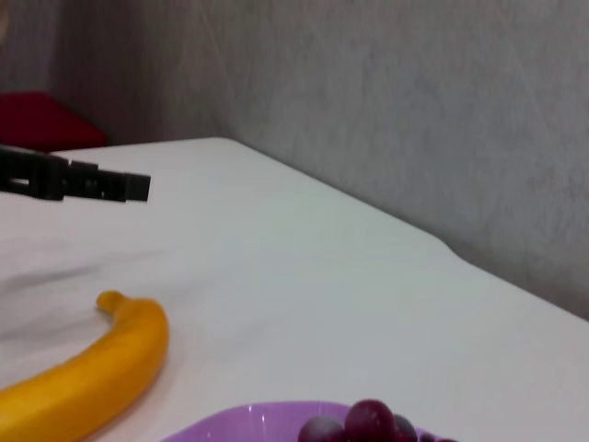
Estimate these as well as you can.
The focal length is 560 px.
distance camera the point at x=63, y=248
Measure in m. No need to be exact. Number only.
0.49
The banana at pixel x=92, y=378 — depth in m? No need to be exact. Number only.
0.30
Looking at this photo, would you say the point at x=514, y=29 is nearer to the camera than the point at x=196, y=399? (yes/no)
No.
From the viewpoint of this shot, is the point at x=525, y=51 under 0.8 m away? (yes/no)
Yes.
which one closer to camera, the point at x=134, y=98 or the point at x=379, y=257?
point at x=379, y=257
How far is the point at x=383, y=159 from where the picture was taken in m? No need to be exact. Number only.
0.70
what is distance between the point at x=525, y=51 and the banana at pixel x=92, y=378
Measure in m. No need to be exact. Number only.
0.48
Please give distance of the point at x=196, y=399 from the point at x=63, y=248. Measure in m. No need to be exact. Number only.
0.22
